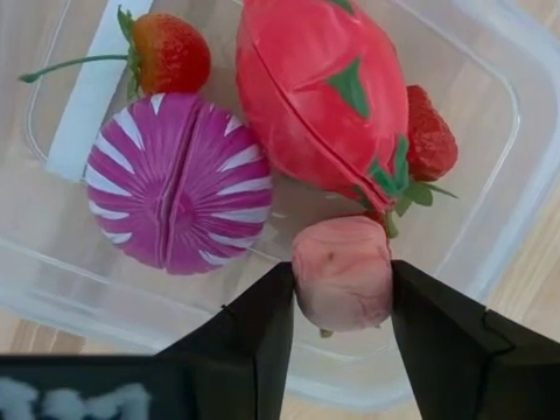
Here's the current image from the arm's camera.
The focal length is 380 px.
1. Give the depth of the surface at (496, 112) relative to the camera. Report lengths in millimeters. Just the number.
151
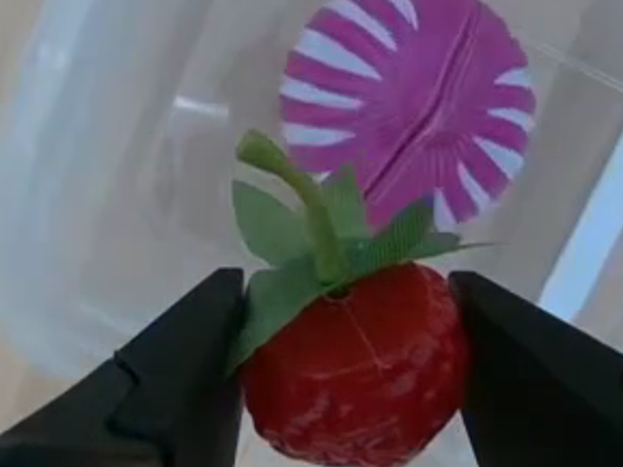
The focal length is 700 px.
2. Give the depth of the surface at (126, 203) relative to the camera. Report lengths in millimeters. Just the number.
175
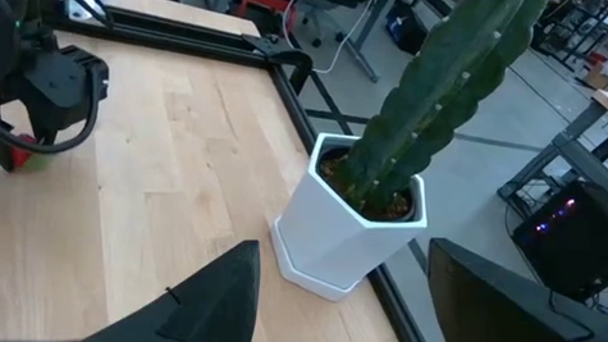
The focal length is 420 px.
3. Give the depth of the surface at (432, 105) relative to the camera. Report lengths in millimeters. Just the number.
342
